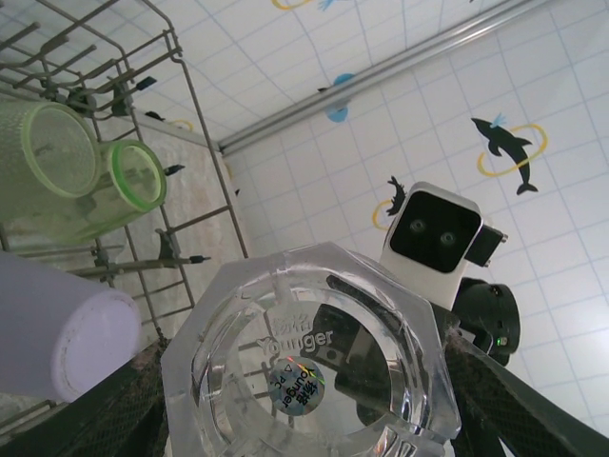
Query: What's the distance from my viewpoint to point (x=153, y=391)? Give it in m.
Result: It's about 0.078 m away.
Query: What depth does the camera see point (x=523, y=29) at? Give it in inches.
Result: About 28.2 in.
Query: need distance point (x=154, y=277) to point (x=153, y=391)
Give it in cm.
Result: I get 44.2 cm.
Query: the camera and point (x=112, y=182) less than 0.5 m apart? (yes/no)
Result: yes
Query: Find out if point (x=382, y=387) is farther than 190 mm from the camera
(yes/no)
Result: no
